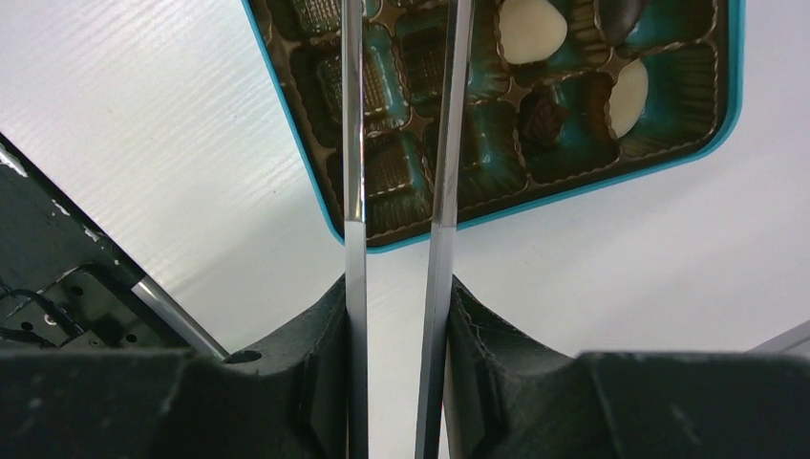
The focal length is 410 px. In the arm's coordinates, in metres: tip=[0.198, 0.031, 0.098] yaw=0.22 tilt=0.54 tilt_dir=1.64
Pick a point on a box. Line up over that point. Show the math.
Box: at (573, 186)
Spot straight below the gripper: (391, 236)
Error right in the image ~ 0.083 m
Error up in the image ~ 0.021 m
Image right, in the arm's axes = (cos(yaw), sin(yaw)) = (cos(0.22), sin(0.22)) = (0.976, 0.218)
Image up, in the arm's axes = (-sin(yaw), cos(yaw)) = (-0.218, 0.976)
Move = error right * image right + error up * image up = 0.083 * (0.976, 0.218) + 0.021 * (-0.218, 0.976) = (0.076, 0.039) m
Target = tip + move = (0.198, 0.031) + (0.076, 0.039) = (0.274, 0.070) m
Distance to move = sqrt(0.076**2 + 0.039**2) = 0.085 m
Lined up before moving (within 0.02 m)? 0.085 >= 0.02, so no
